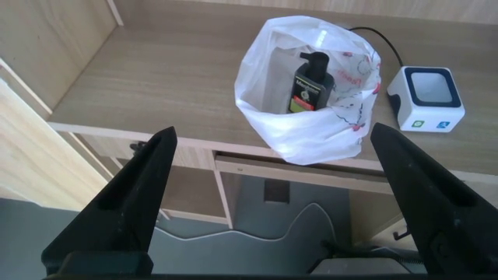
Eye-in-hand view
> Is the bag @ (315, 136) wider than 4.1 in across? Write 1 for yes and 0 for no.
1
> Judging by the image, which way, down or up, should the bottle go to reach the bag @ (315, 136)?
down
